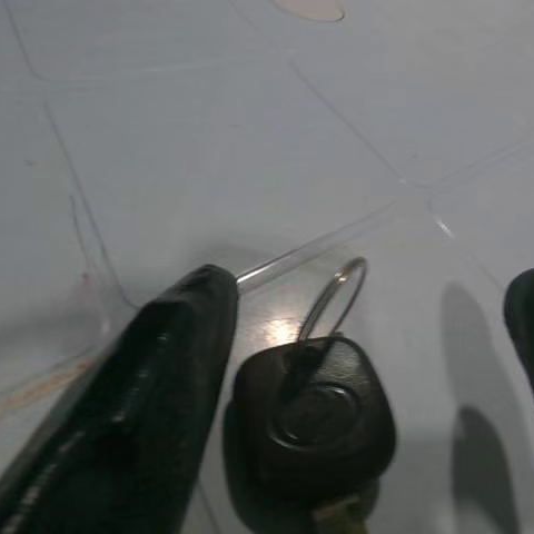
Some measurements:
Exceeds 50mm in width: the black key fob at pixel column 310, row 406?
no
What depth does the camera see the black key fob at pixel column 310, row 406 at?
Somewhere near 0.093m.
